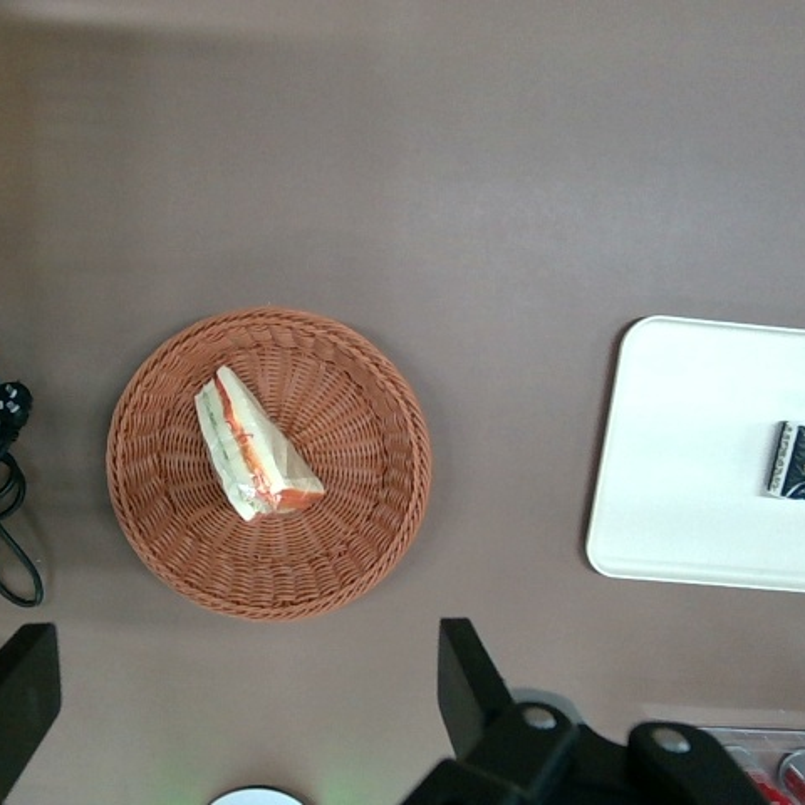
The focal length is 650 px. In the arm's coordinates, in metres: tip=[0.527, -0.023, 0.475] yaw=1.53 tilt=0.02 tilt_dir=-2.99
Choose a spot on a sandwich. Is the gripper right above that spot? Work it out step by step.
Sandwich: pixel (249, 443)
Going straight down, the gripper lands at: (319, 395)
Error right in the image: about -0.057 m
Error up in the image: about -0.028 m
Image right, in the arm's axes = (cos(yaw), sin(yaw)) = (cos(1.53), sin(1.53)) = (0.041, 0.999)
Image up, in the arm's axes = (-sin(yaw), cos(yaw)) = (-0.999, 0.041)
Move = error right * image right + error up * image up = -0.057 * (0.041, 0.999) + (-0.028) * (-0.999, 0.041) = (0.026, -0.058) m
New position = tip + move = (0.527, -0.023) + (0.026, -0.058) = (0.553, -0.081) m
Length of the move = sqrt(0.026^2 + (-0.058)^2) = 0.064 m
Lined up (within 0.02 m)? 0.064 >= 0.02, so no
